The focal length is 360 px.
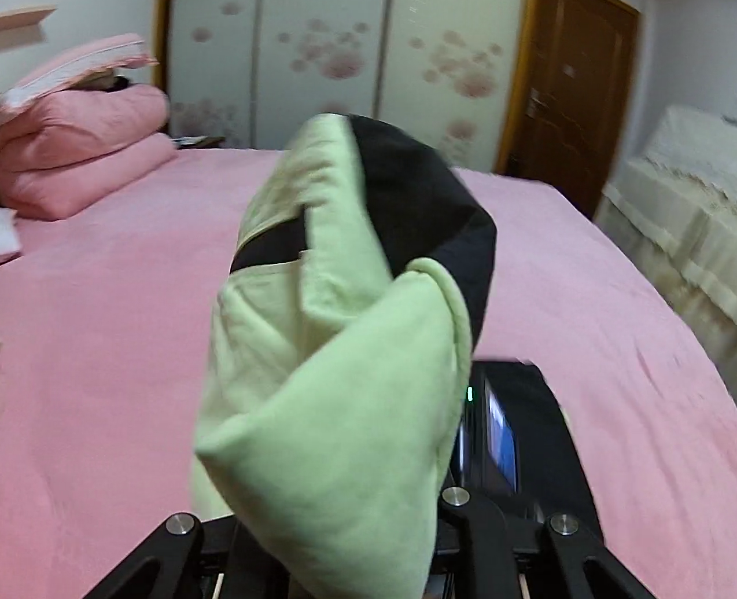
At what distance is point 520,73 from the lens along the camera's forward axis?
1.514 m

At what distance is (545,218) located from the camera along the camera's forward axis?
2.654ft

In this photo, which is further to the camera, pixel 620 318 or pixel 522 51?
pixel 522 51

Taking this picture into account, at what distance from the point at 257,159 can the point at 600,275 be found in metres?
1.036

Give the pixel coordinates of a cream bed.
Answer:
[726,246]

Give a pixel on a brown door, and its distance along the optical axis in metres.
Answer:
[570, 90], 1.908 metres

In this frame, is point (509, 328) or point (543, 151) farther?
point (543, 151)

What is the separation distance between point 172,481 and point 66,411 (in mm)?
159

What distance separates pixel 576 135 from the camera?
81.51 inches

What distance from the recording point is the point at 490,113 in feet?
5.347

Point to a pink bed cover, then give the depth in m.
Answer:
(107, 351), 0.324 m

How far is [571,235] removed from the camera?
0.738 metres

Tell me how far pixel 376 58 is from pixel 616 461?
6.150 ft

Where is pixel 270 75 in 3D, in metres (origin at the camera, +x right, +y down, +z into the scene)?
(-0.514, -1.216, 1.591)

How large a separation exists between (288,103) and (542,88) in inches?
66.45

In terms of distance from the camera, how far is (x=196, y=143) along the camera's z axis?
1611 millimetres

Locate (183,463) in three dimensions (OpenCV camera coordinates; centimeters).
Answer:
(-14.9, 12.7, 23.4)

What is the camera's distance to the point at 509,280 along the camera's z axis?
0.517m

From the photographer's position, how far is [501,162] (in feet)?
5.849

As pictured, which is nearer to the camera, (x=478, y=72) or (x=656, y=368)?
(x=656, y=368)

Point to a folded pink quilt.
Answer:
(78, 142)

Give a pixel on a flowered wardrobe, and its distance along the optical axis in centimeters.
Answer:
(339,44), 147.7 centimeters
